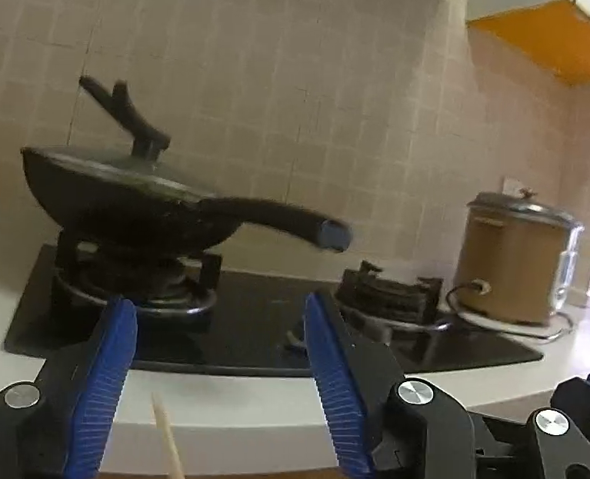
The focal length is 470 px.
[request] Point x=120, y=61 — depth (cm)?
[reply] 78.4
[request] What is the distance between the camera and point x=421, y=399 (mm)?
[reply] 81
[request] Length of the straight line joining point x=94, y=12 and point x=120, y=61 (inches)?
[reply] 4.3
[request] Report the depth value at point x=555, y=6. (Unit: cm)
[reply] 85.6
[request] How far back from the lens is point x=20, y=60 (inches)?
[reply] 27.7
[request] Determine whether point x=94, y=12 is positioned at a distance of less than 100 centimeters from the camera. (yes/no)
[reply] yes
